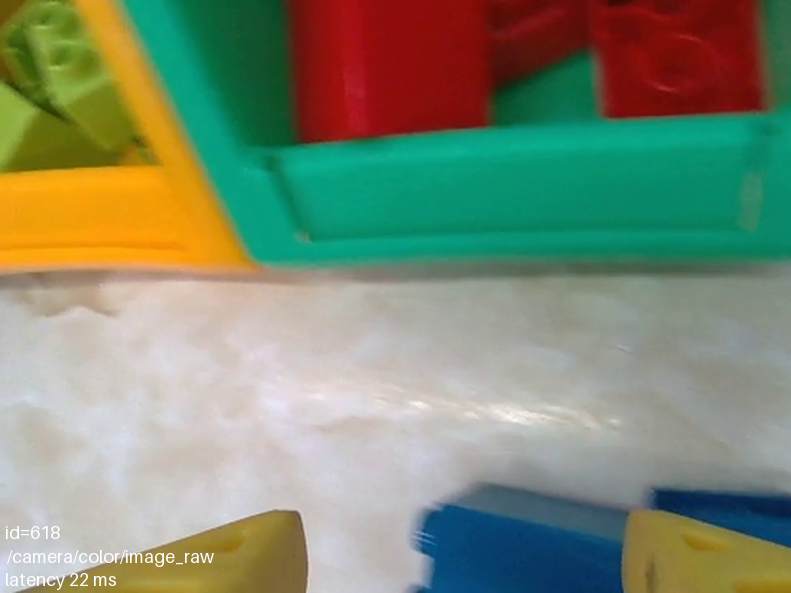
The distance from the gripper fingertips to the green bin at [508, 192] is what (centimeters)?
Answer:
Approximately 6.4 centimeters.
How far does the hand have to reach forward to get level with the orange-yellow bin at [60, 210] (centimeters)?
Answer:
Approximately 8.2 centimeters.
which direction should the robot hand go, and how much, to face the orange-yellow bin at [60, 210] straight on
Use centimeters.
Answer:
10.0 centimeters left and 2.5 centimeters up.
